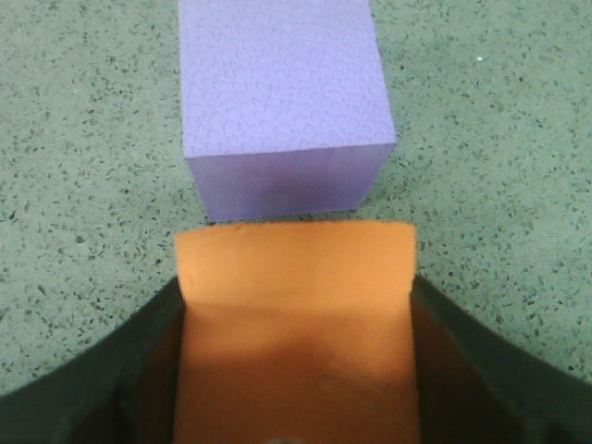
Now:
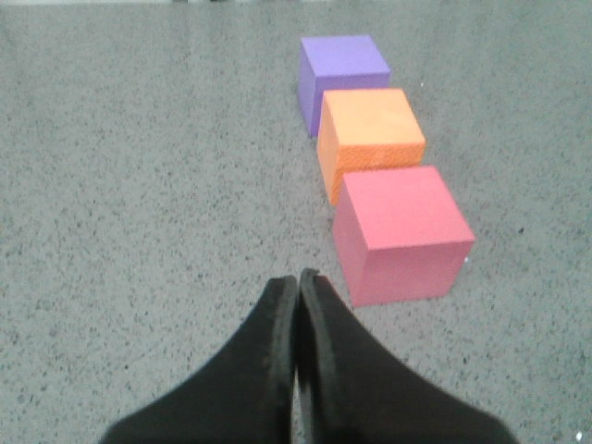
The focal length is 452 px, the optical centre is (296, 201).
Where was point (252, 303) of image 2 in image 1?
out of view
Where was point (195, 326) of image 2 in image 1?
out of view
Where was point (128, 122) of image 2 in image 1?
out of view
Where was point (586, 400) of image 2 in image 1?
out of view
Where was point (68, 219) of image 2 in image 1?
out of view
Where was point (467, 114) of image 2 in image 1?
[560, 163]
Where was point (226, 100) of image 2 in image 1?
[44, 99]
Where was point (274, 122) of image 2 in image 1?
[138, 174]
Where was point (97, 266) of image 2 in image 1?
out of view
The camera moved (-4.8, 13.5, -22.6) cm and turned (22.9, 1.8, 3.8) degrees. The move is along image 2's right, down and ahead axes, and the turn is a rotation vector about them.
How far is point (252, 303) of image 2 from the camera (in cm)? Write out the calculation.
Match in image 1: out of view, so can't triangulate
Depth: about 27.3 cm
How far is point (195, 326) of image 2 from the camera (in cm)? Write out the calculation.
Match in image 1: out of view, so can't triangulate
Depth: about 26.1 cm
